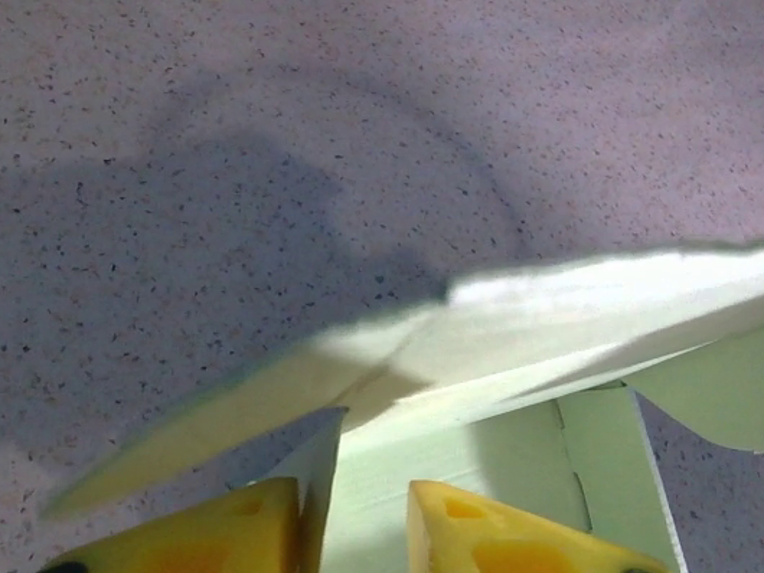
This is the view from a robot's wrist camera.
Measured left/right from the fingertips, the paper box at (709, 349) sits 106 mm to the right.
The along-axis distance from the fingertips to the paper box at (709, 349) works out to 77 mm.
